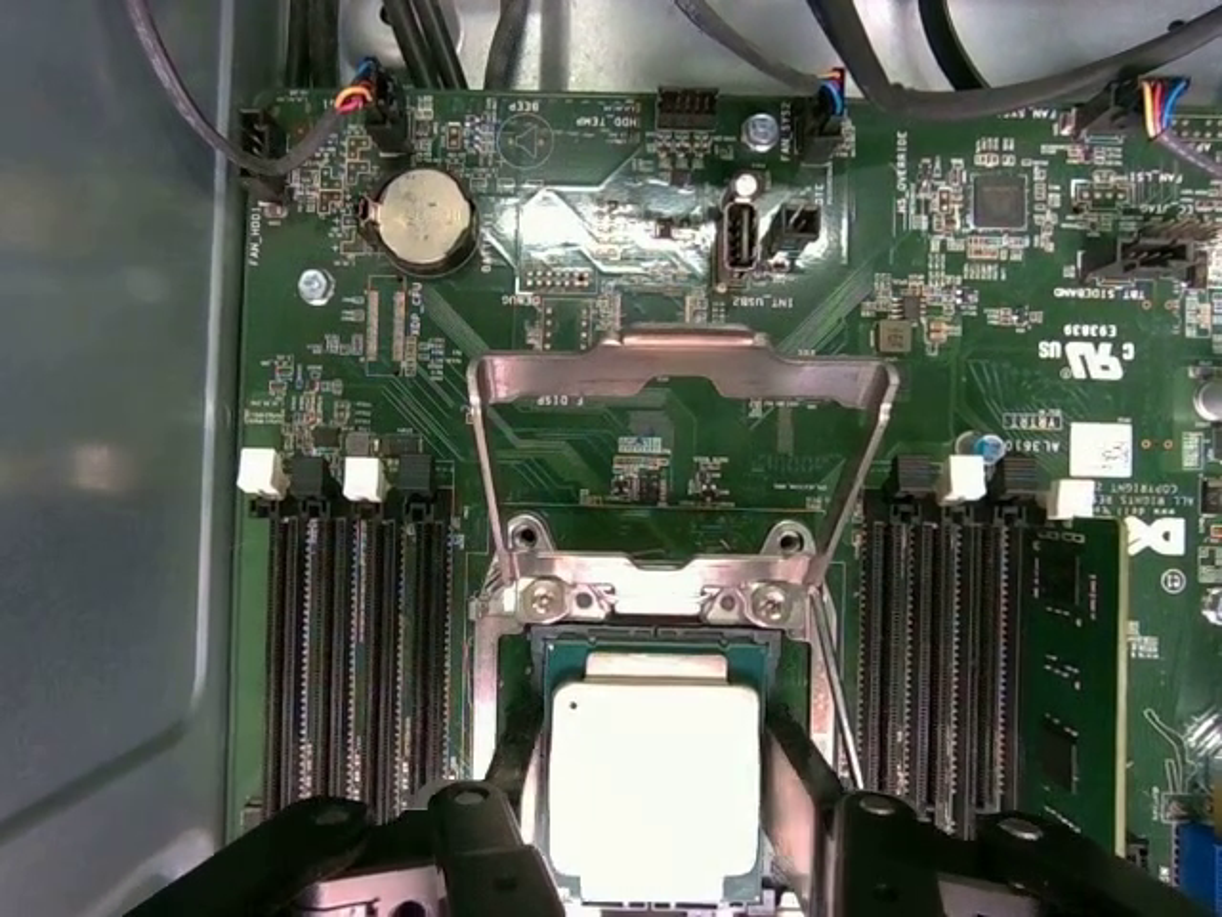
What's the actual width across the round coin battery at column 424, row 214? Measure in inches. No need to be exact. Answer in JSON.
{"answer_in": 1}
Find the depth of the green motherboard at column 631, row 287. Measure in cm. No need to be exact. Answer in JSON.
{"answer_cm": 16}
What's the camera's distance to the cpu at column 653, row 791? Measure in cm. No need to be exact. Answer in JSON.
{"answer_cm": 15}
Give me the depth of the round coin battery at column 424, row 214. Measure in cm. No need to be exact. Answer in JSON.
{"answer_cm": 16}
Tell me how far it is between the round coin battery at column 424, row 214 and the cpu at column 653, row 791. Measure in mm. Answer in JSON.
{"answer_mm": 127}
